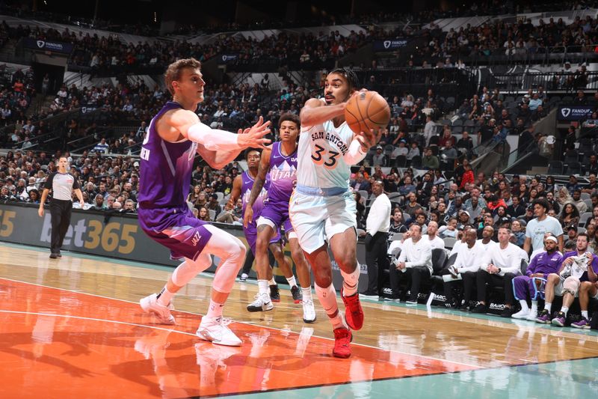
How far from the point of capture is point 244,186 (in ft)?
32.4

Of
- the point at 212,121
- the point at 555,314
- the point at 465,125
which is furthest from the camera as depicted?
the point at 212,121

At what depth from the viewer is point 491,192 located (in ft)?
49.8

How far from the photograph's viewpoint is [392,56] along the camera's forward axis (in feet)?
101

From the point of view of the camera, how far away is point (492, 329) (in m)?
8.32

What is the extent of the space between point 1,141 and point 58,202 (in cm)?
2158

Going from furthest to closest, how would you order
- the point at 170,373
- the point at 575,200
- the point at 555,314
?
the point at 575,200, the point at 555,314, the point at 170,373

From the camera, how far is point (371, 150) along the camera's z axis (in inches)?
774

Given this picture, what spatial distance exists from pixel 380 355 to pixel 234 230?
8.77m

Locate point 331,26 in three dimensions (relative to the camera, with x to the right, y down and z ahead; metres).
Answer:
(1.87, -9.93, 36.66)

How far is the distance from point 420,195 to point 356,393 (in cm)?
1261

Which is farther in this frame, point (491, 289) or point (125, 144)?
point (125, 144)

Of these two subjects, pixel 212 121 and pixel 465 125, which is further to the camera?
pixel 212 121

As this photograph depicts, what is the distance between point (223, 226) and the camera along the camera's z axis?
14.0 metres

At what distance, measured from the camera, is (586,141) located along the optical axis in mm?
17859

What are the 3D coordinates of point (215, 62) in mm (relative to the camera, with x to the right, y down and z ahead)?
(-4750, -7796, 36344)

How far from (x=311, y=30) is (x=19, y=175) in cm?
1981

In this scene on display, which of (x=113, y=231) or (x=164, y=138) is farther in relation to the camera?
(x=113, y=231)

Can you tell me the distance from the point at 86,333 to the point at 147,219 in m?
1.01

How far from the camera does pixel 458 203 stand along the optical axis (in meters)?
14.4

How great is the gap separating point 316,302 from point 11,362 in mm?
6254

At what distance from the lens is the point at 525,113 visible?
1989 cm

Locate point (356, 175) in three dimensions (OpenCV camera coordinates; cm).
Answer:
(154, -65, 1722)
